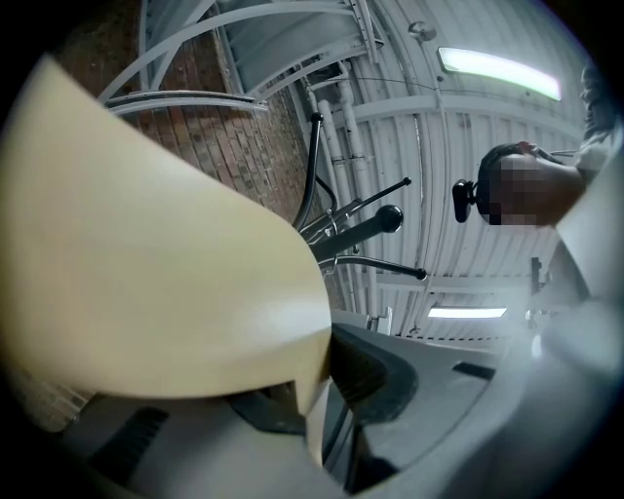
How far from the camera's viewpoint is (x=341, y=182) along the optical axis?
117.9cm

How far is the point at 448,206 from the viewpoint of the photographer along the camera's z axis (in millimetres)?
1212

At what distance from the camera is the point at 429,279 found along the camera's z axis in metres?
1.579

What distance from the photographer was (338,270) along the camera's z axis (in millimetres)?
1913

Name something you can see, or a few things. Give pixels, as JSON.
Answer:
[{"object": "pale wooden coat hanger", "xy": [147, 263]}]

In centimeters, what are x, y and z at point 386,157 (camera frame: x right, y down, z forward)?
(71.8, -94.9, 125.7)

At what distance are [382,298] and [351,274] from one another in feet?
3.571

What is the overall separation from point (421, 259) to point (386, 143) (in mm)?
1465

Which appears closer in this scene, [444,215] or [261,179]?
[261,179]

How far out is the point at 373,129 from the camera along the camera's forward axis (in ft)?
3.735

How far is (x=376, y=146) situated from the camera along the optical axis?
122.4cm

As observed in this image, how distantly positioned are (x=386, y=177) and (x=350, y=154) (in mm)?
499

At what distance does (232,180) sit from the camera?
23.69 inches

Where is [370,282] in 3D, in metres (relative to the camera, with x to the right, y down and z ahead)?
(0.687, 0.388, 1.739)

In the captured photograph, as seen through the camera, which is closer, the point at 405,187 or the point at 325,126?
the point at 325,126

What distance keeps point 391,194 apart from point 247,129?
1457 mm

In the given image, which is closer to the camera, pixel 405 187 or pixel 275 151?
pixel 275 151

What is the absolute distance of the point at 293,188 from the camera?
102.7 cm
